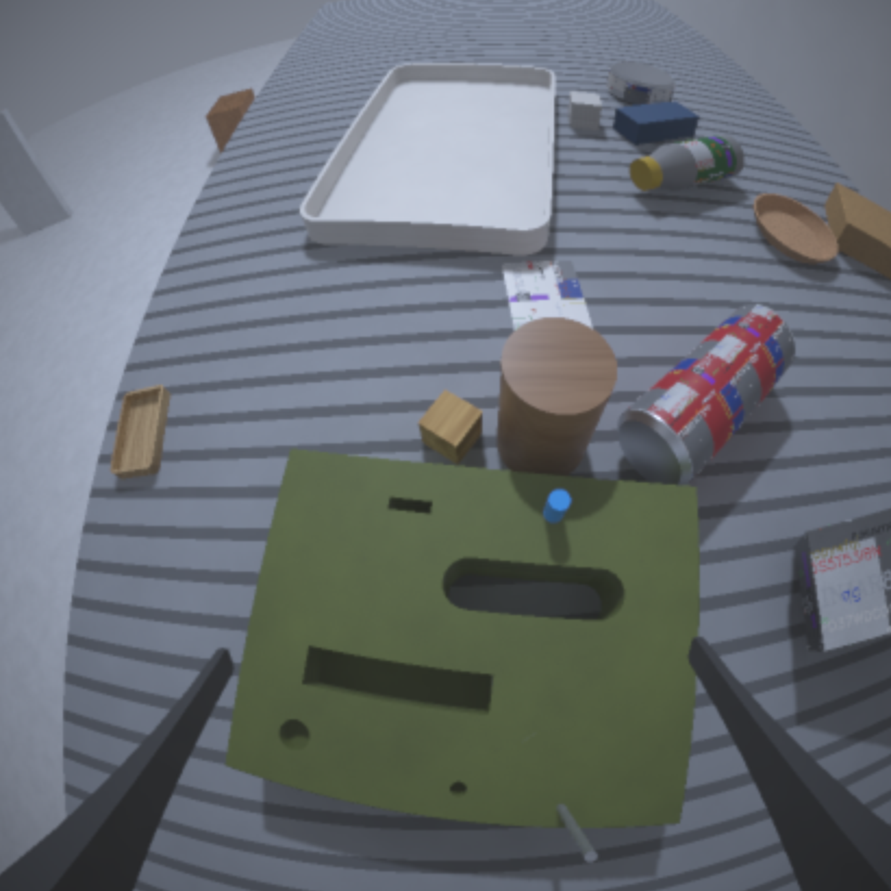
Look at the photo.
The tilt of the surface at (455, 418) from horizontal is 0°.
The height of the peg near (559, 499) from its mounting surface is 1.9 cm.
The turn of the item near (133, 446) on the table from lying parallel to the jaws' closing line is 83°.
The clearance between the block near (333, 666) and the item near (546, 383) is 1.3 cm.
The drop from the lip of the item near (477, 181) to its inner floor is 2.2 cm.
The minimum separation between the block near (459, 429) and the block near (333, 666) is 1.9 cm.
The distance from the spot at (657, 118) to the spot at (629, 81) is 9.2 cm.
